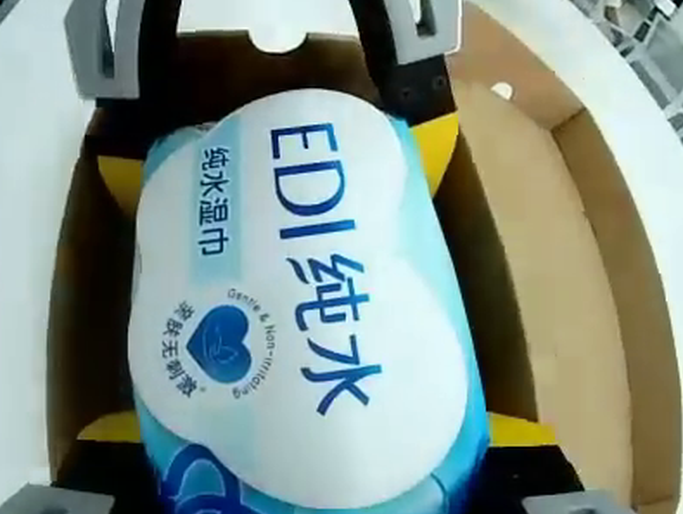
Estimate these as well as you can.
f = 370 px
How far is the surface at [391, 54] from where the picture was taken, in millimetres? 105mm
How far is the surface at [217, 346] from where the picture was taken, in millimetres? 74mm
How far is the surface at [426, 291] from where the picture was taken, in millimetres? 84mm
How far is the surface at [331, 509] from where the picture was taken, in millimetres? 63mm
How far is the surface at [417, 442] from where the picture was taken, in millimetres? 69mm
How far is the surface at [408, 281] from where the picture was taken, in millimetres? 84mm
